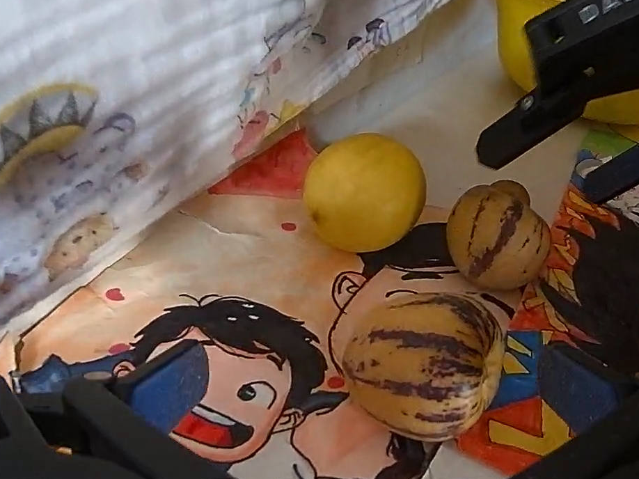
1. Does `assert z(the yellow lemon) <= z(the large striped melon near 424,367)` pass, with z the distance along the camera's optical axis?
No.
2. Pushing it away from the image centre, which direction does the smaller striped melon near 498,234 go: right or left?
Right.
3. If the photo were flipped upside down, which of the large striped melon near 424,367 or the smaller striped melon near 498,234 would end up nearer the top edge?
The large striped melon.
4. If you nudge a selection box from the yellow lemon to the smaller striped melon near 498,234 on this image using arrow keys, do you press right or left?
Right.
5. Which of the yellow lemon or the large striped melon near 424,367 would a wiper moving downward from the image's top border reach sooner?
The yellow lemon.
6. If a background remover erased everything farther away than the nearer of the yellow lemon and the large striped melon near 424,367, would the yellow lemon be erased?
Yes.
